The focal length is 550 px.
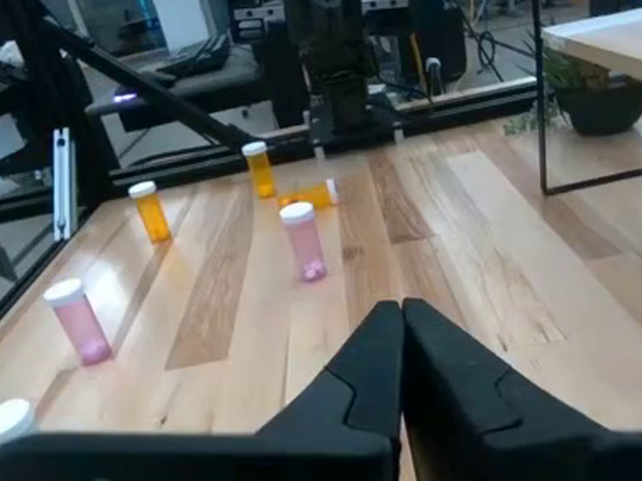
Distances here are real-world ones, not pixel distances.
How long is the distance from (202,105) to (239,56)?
0.203 meters

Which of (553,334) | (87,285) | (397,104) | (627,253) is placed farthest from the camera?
(397,104)

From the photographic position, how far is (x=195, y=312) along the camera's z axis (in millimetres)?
453

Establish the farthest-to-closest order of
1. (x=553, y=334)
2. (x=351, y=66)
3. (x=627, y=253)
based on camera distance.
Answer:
(x=351, y=66)
(x=627, y=253)
(x=553, y=334)

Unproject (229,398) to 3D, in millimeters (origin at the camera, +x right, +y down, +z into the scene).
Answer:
(-57, 100, 351)

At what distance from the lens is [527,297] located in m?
0.372

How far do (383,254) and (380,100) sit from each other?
35.9 centimetres

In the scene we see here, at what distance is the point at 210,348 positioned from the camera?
404 mm

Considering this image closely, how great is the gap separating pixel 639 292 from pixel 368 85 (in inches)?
18.27

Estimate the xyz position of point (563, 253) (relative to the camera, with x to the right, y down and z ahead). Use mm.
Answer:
(185, 10, 409)

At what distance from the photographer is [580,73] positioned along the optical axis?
56.3 centimetres

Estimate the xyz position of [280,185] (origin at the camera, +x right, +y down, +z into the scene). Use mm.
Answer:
(-49, -67, 672)

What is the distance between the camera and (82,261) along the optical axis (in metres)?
0.600

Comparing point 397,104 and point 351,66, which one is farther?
point 397,104

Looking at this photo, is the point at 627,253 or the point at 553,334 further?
the point at 627,253

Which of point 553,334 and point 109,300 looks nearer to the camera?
point 553,334

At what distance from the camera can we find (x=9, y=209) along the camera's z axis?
2.608 ft

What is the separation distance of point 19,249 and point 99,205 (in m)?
0.125

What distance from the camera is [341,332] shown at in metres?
0.385

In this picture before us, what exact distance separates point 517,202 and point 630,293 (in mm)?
165

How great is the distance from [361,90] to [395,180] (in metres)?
0.169

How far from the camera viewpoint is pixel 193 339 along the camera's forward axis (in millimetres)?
418

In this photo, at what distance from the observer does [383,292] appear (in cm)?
41.8
